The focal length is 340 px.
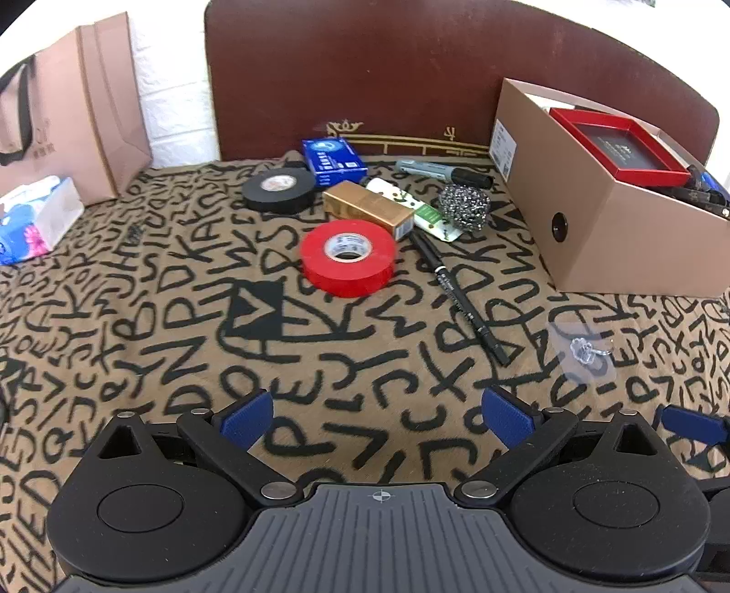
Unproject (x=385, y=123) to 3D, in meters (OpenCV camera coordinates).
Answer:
(0.009, -0.249, 0.406)

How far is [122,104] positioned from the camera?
0.979 feet

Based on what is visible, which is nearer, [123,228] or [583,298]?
[583,298]

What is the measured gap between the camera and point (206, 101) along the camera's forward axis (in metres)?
0.36

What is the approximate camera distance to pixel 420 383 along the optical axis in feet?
0.67

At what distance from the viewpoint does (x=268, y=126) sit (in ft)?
1.30

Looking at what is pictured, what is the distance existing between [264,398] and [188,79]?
1.509ft

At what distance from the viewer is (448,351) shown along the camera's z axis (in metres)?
0.22

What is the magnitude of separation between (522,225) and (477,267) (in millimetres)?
99

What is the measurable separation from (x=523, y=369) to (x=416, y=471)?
0.10 meters

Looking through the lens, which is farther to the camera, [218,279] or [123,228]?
[123,228]

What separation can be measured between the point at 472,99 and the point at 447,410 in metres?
0.39

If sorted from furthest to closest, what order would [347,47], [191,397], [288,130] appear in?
[288,130], [347,47], [191,397]

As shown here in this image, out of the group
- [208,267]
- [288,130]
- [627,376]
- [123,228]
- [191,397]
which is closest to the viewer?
[191,397]

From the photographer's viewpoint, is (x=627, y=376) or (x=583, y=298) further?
(x=583, y=298)

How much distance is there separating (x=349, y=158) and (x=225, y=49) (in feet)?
0.77

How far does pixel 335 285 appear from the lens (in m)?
0.24

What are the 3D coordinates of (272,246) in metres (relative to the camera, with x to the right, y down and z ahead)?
(-0.092, -0.055, 0.281)

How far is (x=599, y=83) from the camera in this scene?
32.9cm

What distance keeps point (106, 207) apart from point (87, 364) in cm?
26.0

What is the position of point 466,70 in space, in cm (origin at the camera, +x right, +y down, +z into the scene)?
(11.3, -30.5, 34.7)

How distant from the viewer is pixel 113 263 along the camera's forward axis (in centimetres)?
26.3

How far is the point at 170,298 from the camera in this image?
0.791ft
